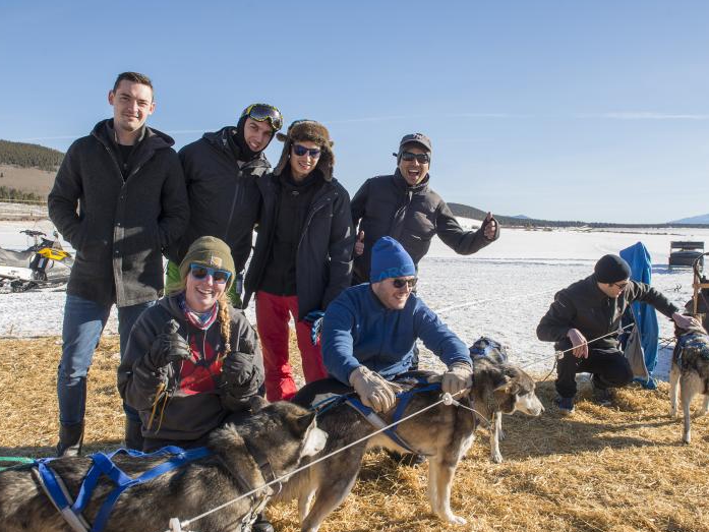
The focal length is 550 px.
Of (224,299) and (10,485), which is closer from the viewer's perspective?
(10,485)

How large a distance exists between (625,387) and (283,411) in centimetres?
528

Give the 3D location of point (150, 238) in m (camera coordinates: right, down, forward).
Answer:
(-1.45, -0.19, 3.97)

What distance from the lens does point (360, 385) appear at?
10.4ft

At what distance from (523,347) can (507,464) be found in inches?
165

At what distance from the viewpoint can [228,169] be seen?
167 inches

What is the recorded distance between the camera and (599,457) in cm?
476

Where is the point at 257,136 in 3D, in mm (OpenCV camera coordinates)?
(-736, -985, 4286)

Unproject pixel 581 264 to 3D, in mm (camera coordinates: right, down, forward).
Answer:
(9129, -34, 22150)

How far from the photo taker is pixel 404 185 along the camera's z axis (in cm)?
480

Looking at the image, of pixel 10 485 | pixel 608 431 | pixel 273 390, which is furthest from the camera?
pixel 608 431

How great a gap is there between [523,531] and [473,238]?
8.31 ft

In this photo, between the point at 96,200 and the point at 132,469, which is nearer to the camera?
the point at 132,469

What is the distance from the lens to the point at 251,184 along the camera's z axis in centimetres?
432

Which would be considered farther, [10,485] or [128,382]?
[128,382]

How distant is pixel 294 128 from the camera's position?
13.8ft

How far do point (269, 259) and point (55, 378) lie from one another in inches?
150

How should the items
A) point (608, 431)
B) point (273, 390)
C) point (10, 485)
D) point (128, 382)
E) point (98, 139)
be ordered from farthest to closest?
point (608, 431)
point (273, 390)
point (98, 139)
point (128, 382)
point (10, 485)

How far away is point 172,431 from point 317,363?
1.36 metres

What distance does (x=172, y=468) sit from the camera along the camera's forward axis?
2415 millimetres

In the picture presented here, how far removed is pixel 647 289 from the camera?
6.00 meters

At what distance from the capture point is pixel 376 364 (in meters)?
3.97

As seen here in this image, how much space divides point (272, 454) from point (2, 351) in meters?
6.94
